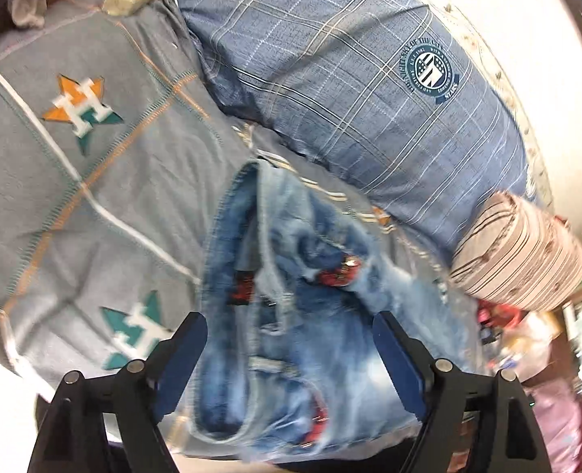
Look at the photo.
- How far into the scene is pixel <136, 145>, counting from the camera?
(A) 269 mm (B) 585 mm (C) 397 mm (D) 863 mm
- A
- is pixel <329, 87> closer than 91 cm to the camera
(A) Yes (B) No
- A
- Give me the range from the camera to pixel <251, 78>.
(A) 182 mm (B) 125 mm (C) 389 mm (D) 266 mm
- C
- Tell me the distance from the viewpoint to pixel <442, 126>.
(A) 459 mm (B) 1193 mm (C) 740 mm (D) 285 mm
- A
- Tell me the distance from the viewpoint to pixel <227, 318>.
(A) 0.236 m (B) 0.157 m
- A
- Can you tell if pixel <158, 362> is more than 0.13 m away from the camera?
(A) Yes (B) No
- B
